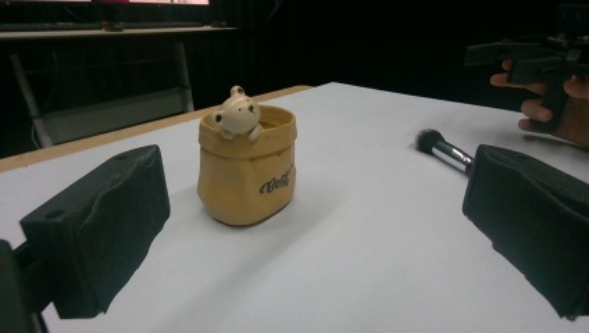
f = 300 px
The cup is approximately 7.3cm in width.
